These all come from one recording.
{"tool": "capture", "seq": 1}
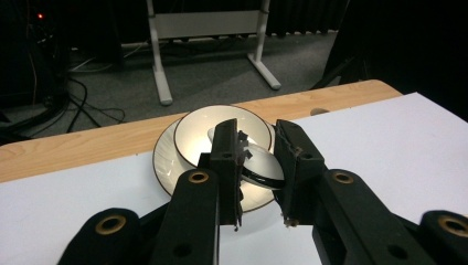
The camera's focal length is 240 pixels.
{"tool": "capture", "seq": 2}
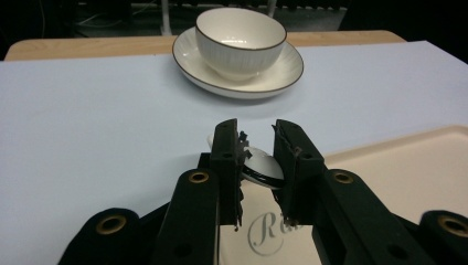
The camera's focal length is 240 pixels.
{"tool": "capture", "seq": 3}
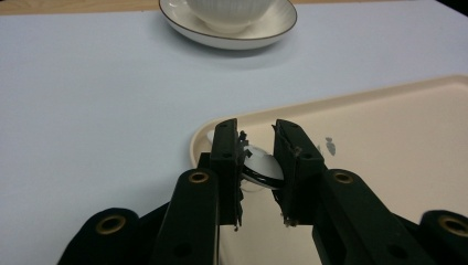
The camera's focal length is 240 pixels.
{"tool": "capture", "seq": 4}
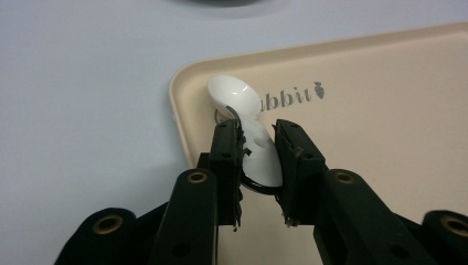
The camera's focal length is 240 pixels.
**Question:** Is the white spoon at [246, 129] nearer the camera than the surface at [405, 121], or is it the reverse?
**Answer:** The white spoon at [246, 129]

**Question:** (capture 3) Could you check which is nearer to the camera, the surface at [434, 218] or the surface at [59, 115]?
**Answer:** The surface at [434, 218]

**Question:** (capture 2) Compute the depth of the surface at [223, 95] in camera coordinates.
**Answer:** Around 28.7 cm

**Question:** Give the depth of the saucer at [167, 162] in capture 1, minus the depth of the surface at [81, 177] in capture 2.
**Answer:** 9.6 cm

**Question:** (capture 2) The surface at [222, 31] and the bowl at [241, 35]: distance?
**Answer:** Around 2.8 cm

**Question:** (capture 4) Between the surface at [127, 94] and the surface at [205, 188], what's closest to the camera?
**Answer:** The surface at [205, 188]

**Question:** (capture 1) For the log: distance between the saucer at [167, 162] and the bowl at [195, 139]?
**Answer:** Around 4.7 cm

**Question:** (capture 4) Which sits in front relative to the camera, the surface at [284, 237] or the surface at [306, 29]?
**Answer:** The surface at [284, 237]

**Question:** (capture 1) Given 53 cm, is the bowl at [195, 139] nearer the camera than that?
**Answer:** Yep

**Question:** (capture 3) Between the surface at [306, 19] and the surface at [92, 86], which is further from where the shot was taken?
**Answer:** The surface at [306, 19]

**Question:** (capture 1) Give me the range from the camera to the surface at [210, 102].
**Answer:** Around 148.4 cm

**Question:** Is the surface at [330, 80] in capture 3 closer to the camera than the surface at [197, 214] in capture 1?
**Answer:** Nope

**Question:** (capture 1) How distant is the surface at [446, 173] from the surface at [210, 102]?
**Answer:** Around 124.1 cm

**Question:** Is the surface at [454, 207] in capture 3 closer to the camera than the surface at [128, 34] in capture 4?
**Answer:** Yep

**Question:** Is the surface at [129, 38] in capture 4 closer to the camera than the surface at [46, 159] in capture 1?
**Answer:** Yep

